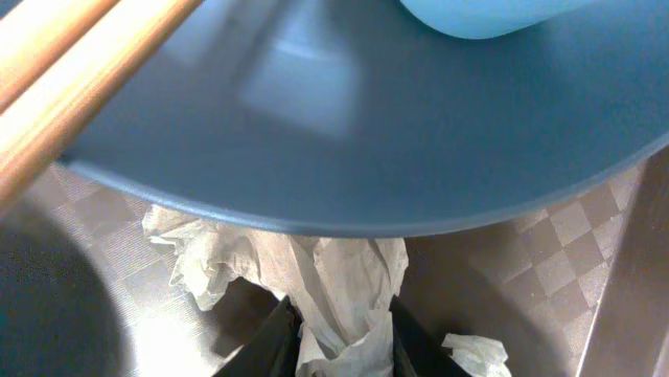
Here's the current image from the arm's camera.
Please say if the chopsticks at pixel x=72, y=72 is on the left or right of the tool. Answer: left
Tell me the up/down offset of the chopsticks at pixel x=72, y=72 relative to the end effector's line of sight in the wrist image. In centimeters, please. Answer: 6.7 centimeters up
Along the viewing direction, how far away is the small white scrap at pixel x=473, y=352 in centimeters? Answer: 10.9 centimeters
